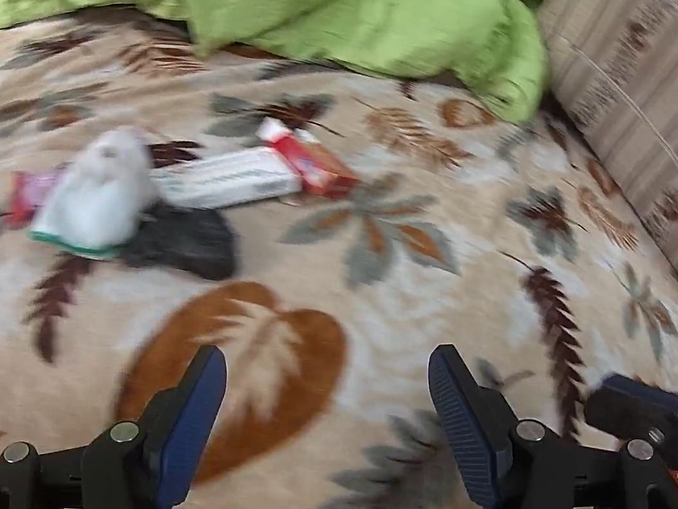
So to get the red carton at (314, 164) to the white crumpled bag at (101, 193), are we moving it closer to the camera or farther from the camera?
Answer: closer
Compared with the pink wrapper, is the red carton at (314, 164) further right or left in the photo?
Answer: right
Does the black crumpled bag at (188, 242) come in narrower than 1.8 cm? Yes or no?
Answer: no
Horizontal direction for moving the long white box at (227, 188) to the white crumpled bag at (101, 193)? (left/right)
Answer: left
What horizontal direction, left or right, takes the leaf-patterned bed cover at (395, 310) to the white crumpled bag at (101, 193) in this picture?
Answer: left
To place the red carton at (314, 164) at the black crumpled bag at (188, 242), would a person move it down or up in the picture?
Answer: down
